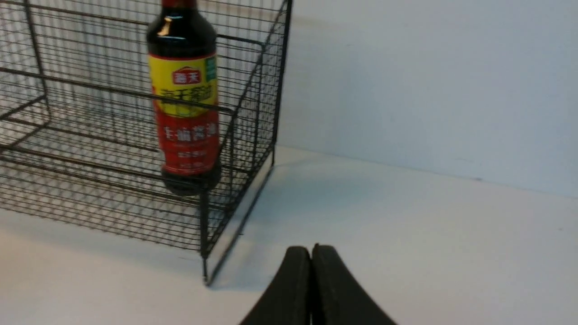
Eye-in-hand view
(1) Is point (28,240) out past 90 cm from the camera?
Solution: No
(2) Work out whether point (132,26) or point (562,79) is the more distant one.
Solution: point (132,26)
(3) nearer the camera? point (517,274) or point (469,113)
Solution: point (517,274)
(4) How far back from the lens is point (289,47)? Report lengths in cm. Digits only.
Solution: 55
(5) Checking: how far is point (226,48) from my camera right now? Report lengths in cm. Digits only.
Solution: 56
